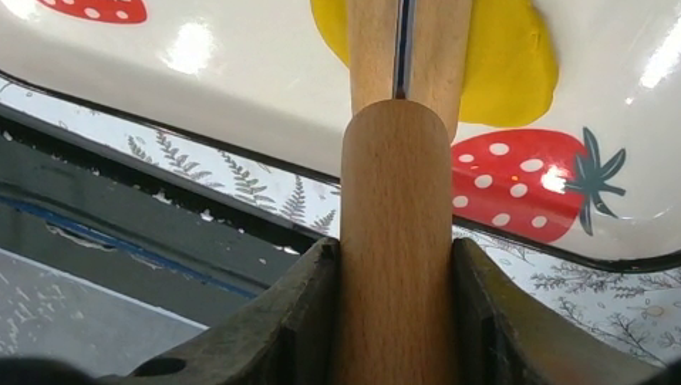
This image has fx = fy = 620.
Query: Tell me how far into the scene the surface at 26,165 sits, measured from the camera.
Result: About 36.2 cm.
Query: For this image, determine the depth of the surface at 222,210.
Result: Close to 35.0 cm.
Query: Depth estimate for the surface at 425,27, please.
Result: It's about 17.6 cm away.
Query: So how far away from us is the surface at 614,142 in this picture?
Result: I'd say 24.2 cm.
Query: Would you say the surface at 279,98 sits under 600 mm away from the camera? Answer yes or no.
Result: Yes
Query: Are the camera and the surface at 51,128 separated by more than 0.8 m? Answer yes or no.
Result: No
